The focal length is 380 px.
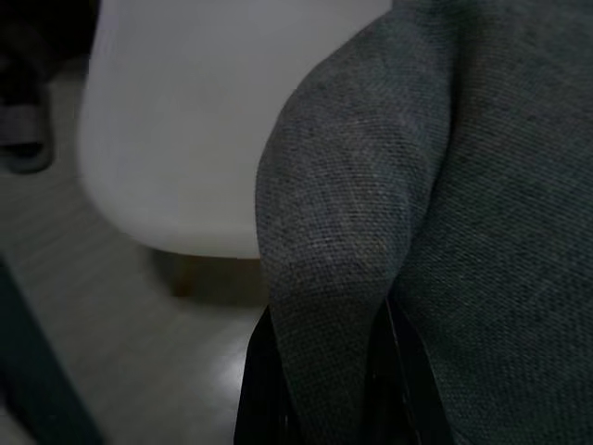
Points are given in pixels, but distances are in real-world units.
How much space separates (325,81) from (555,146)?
0.049 metres

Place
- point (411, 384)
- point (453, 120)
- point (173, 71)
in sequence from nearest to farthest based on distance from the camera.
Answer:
point (411, 384), point (453, 120), point (173, 71)

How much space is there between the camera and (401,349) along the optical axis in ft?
0.222

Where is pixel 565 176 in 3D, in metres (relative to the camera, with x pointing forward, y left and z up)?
(0.074, -0.053, 0.009)

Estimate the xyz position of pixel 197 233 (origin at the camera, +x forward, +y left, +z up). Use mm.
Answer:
(394, 105, -12)

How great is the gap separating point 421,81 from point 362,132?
0.022 metres

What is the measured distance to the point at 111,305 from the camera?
2.554 ft

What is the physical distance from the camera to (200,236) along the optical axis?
39.3cm

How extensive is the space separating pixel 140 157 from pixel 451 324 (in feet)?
1.341

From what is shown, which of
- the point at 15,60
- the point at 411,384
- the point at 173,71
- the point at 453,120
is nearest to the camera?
the point at 411,384

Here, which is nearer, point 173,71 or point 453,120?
point 453,120

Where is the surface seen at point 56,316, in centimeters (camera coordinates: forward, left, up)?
(76.5, 49.3, -19.3)

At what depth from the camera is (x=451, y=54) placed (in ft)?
0.296

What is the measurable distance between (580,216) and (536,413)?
1.66 inches

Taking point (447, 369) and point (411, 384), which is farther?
point (447, 369)

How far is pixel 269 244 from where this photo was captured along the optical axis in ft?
0.229

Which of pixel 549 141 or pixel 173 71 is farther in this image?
pixel 173 71

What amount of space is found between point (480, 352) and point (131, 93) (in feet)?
1.539

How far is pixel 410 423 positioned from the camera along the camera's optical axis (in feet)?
0.197

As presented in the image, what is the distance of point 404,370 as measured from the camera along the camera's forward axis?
6.5 cm

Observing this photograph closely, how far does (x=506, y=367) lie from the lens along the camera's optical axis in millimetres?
80

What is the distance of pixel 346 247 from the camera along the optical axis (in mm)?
65

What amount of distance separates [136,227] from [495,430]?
1.227 ft
